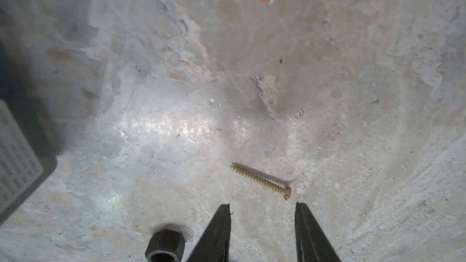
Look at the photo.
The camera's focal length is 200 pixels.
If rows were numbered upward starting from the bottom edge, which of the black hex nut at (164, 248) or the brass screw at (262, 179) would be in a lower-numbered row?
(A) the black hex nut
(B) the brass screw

A

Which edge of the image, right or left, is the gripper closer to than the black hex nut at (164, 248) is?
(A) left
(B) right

B

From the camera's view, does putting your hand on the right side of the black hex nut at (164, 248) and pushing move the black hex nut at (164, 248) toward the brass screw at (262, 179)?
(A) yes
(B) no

B

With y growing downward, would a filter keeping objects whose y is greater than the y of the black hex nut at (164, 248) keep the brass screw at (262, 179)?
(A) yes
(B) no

B

